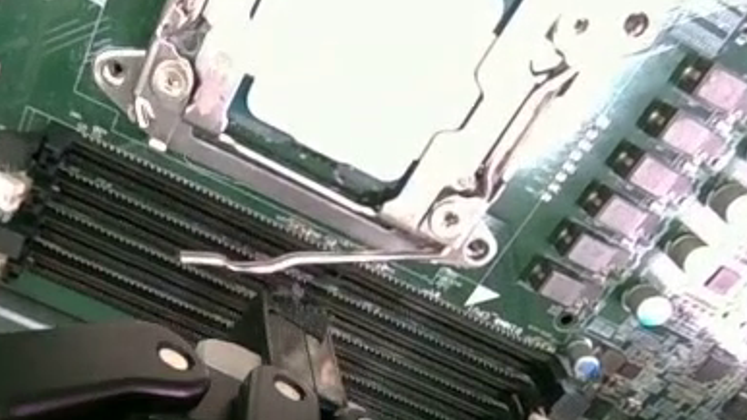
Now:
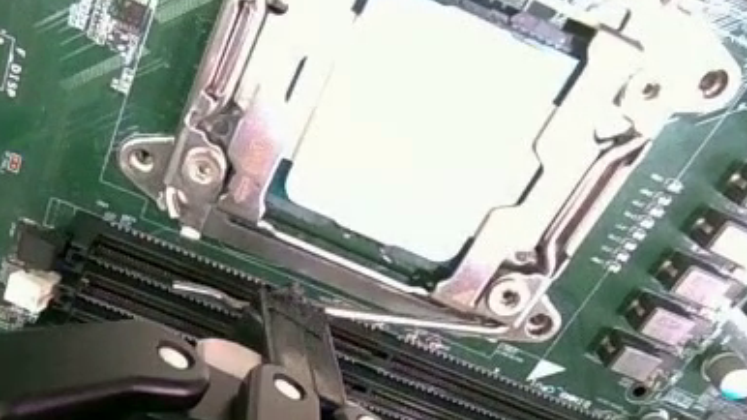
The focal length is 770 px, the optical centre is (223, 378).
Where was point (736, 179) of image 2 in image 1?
[655, 116]
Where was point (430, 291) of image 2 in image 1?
[377, 211]
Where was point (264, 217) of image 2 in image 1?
[226, 131]
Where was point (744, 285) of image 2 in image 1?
[659, 219]
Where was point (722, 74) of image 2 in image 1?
[643, 17]
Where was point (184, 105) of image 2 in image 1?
[157, 20]
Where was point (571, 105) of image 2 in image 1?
[510, 36]
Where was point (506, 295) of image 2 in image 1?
[447, 217]
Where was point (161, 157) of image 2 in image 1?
[133, 70]
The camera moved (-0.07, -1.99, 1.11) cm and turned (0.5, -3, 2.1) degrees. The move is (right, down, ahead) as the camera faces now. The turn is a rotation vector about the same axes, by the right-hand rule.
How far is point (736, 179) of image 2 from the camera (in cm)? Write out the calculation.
Match in image 1: (655, 116)
Lens distortion: too large to triangulate
Depth ≈ 14.9 cm
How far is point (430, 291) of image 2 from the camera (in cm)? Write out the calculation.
Match in image 1: (377, 211)
Lens distortion: small
With the camera's turn undone = (377, 211) rotated by (-0.5, 3, -2.1) degrees = (413, 210)
Shift in y = 210 - 291 = -81 px
Pixels from centre = 210 - 378 = -168 px
Depth = (focal length · move down - pixels from centre · move ahead) / shift = (770 · (-1.99) - (-168) · 1.11) / (-81) = (-1532.3 - (-186.48)) / (-81) = -1345.82 / (-81) = 16.6 cm
